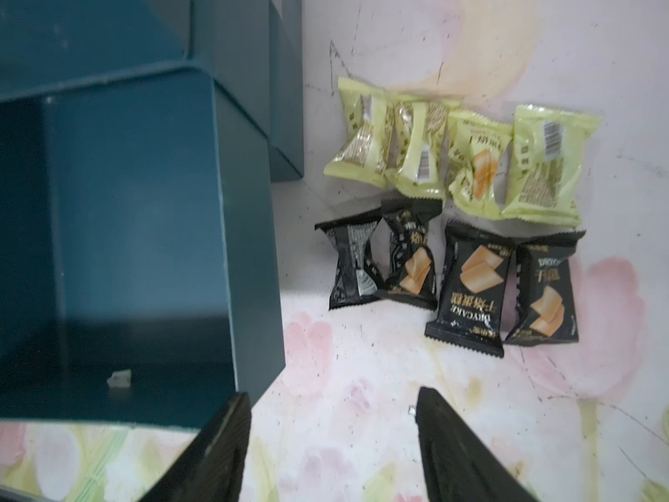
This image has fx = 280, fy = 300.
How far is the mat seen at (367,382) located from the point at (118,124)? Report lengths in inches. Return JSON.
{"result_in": 10.4}

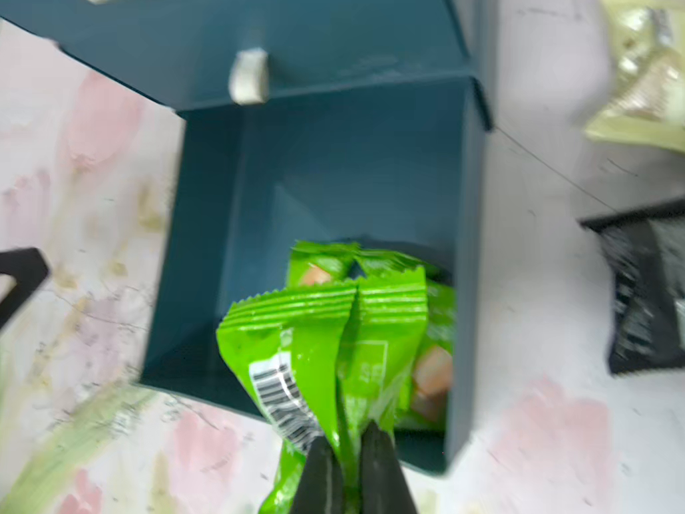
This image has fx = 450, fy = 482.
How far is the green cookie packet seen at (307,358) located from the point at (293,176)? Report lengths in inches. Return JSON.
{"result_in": 9.1}

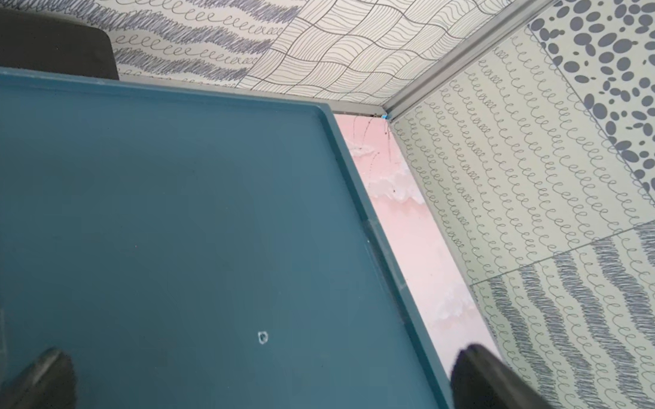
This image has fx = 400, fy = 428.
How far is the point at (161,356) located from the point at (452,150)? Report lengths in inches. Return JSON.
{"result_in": 29.3}

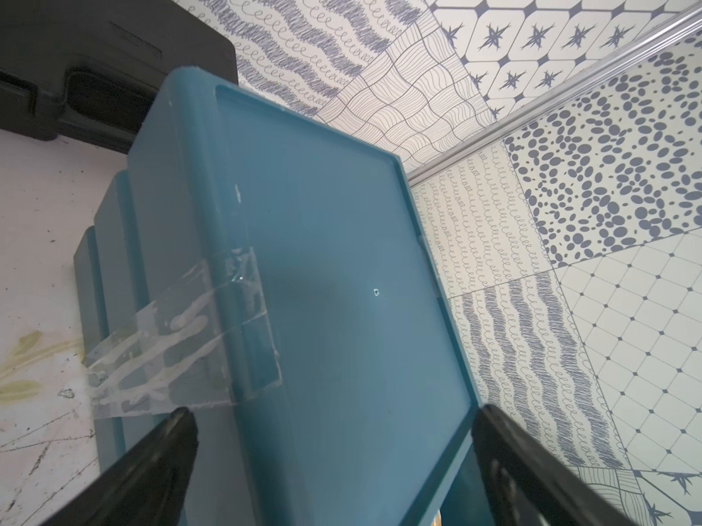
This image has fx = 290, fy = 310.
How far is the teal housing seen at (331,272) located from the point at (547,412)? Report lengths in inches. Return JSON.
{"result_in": 28.1}

